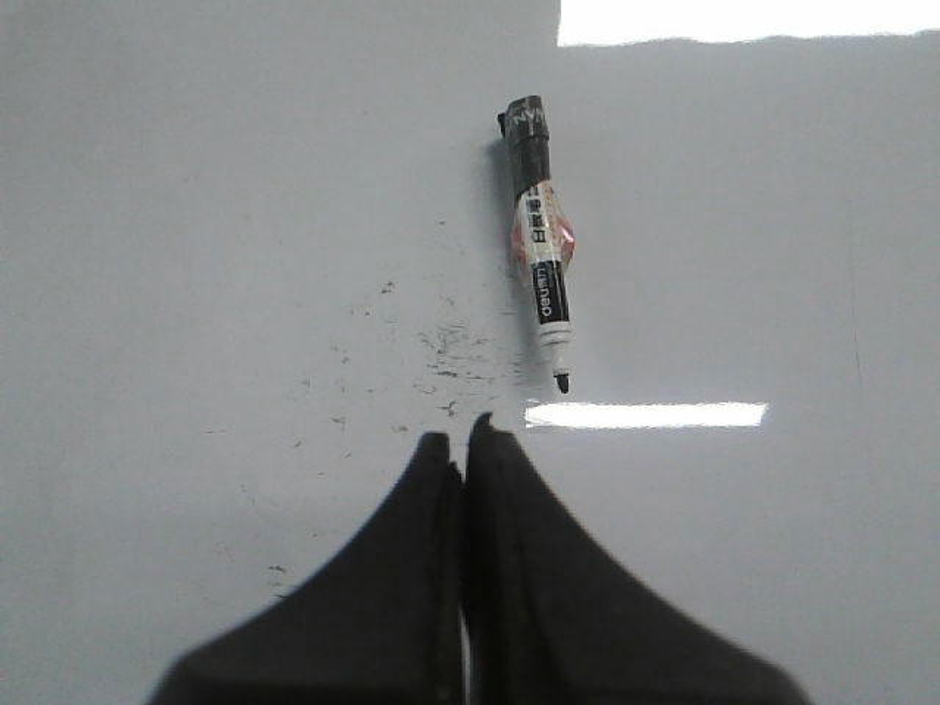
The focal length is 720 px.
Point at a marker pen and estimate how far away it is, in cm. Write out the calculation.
Location: (544, 238)
Endpoints: (513, 251), (573, 239)
Size in pixels = sqrt((573 - 513)**2 + (251 - 239)**2) = 61 px
True size ~ 2.9 cm
Depth = focal length * true size / size in pixels = 720 * 2.9 / 61 = 34.2 cm
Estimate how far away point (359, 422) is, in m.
0.334
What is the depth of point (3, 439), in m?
0.334
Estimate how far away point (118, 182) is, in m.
0.356
